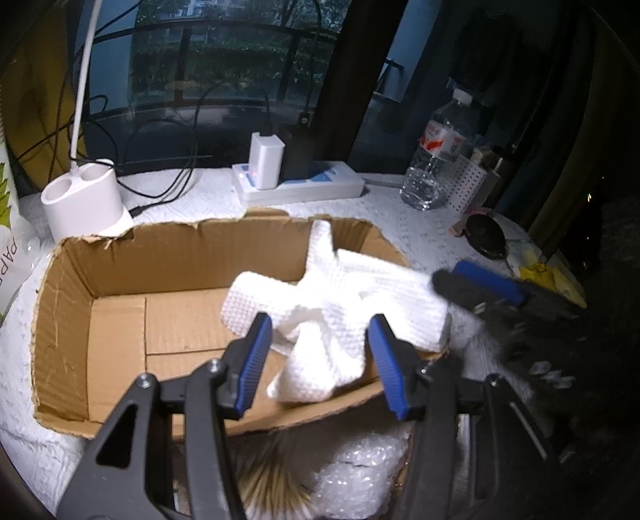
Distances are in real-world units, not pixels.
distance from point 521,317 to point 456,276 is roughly 0.050 m
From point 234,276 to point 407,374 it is 0.156 m.
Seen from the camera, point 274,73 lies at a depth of 0.319 m.
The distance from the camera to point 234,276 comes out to 0.192 m.
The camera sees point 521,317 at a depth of 0.086 m.
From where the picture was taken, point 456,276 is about 0.130 m away.
